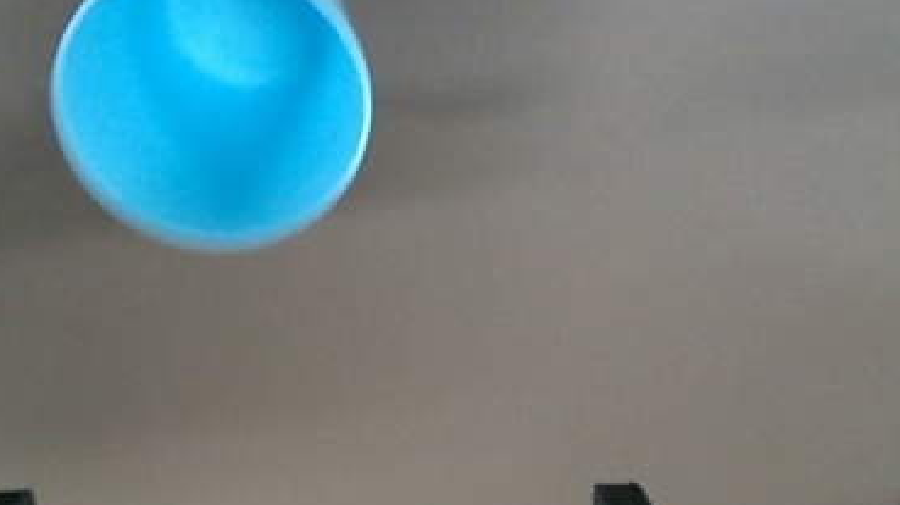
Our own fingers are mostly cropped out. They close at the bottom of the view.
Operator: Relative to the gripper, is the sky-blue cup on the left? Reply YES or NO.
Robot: YES
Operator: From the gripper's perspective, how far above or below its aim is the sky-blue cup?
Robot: up: 67 millimeters
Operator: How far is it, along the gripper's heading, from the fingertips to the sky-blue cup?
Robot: roughly 152 millimeters
